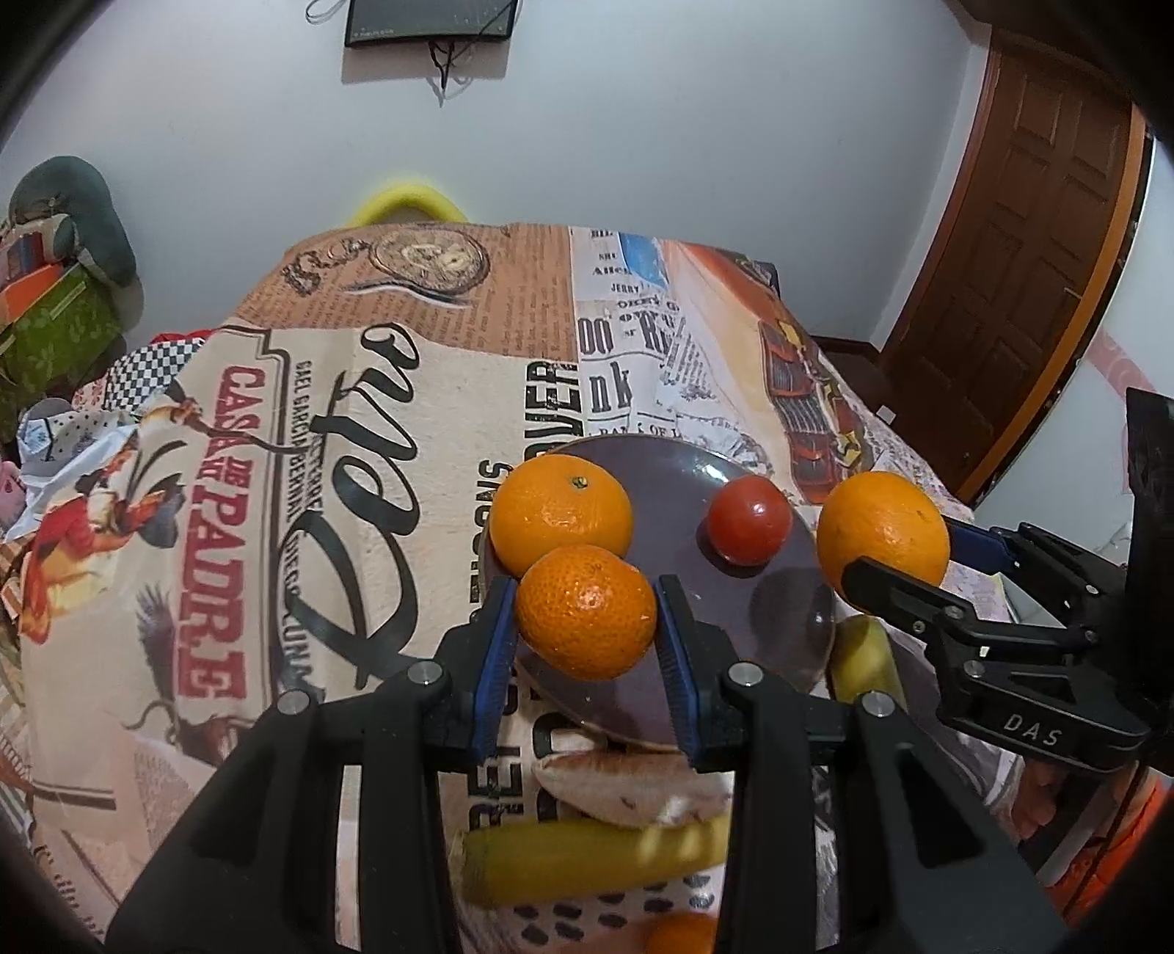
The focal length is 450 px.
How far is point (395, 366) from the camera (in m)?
0.300
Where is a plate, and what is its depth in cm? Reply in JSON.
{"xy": [772, 610], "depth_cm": 22.9}
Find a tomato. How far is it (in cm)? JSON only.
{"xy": [748, 521], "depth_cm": 22.7}
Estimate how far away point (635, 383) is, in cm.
35.2
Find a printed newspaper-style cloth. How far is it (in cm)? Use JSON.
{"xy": [344, 432], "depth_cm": 24.9}
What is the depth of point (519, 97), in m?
0.847
